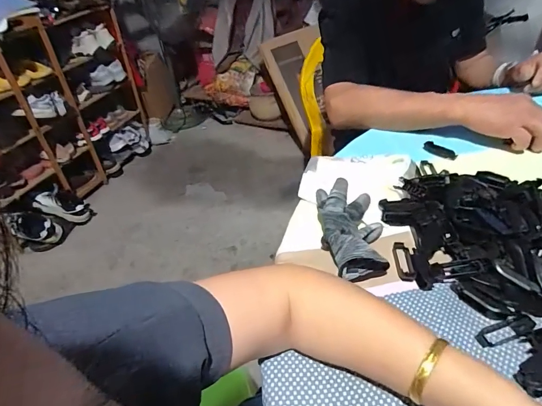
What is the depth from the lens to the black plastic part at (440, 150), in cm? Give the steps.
Opposite edges: (423, 144), (456, 158)
Actual span across the view: about 5.9 cm
Span in pixels = sqrt((456 - 423)^2 + (158 - 144)^2) = 36 px
Focal length: about 350 px
Depth = focal length * actual span / span in pixels = 350 * 5.9 / 36 = 57.4 cm
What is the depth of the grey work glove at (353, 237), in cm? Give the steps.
Opposite edges: (342, 178), (359, 282)
Actual span across the view: about 13.0 cm
Span in pixels = sqrt((359 - 342)^2 + (282 - 178)^2) = 105 px
Depth = focal length * actual span / span in pixels = 350 * 13.0 / 105 = 43.3 cm
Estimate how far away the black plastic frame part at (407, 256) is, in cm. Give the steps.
Opposite edges: (398, 242), (409, 281)
Actual span across the view: about 4.8 cm
Span in pixels = sqrt((409 - 398)^2 + (281 - 242)^2) = 41 px
Depth = focal length * actual span / span in pixels = 350 * 4.8 / 41 = 41.0 cm
